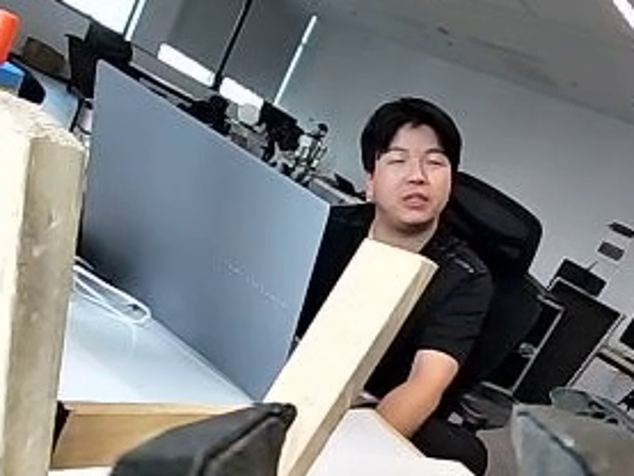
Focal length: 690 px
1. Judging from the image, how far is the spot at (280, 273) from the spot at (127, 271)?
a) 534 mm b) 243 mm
b)
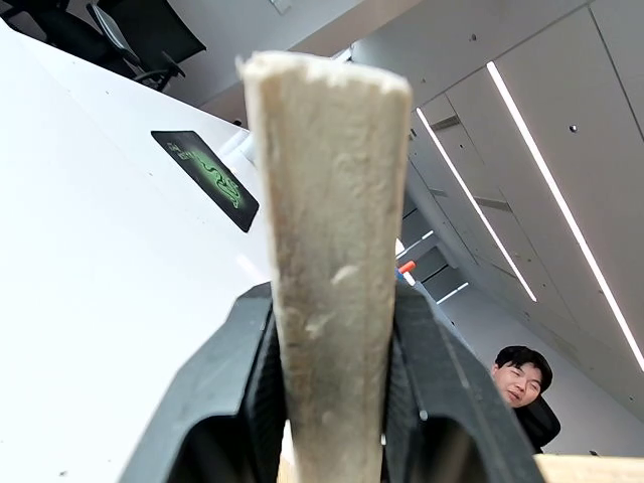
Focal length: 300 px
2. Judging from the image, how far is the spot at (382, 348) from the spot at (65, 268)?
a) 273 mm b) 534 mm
a)
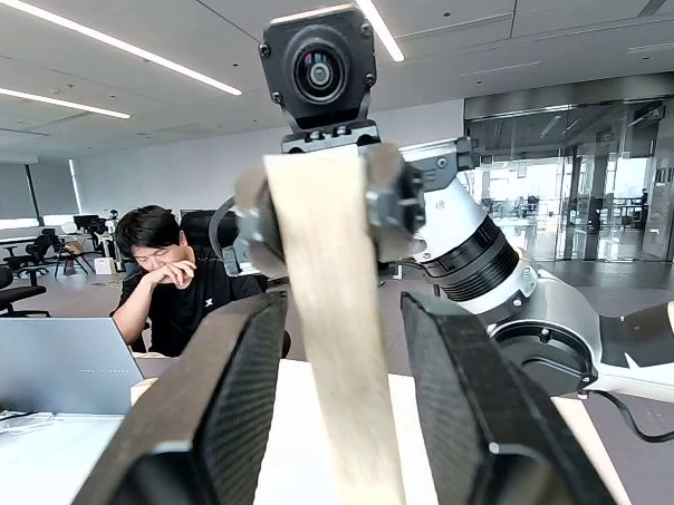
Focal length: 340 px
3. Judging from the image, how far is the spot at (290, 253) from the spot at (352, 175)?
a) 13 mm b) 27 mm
b)
